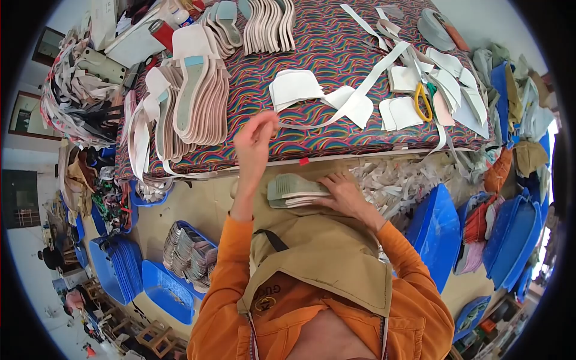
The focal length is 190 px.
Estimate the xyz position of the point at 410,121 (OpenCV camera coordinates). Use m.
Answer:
(0.311, -0.141, 0.370)

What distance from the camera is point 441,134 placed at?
36.0 cm

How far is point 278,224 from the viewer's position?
50.5 centimetres

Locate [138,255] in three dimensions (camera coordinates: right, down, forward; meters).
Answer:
(-1.468, 0.772, 1.264)

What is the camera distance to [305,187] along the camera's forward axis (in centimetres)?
47.1

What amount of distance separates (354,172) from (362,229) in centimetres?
64.4

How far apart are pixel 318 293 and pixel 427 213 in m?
0.864

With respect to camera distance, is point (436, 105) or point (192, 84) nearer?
point (192, 84)

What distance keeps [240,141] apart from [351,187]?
286mm

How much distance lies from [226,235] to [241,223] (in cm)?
4.9

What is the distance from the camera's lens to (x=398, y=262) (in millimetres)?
348

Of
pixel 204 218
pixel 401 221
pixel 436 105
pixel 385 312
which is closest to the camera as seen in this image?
pixel 385 312

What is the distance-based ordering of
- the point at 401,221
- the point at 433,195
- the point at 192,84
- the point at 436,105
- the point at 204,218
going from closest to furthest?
1. the point at 192,84
2. the point at 436,105
3. the point at 433,195
4. the point at 401,221
5. the point at 204,218

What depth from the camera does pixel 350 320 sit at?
0.498ft

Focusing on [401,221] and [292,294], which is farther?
[401,221]

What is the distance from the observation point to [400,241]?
35.3 cm

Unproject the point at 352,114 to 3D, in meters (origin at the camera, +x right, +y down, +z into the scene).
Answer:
(0.154, -0.145, 0.390)

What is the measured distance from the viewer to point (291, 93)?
0.400 meters

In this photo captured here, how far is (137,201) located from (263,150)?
150.3cm

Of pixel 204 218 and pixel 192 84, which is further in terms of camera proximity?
pixel 204 218

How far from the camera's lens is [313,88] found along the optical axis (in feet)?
1.295

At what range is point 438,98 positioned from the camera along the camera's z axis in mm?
341

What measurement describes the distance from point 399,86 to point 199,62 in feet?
1.566
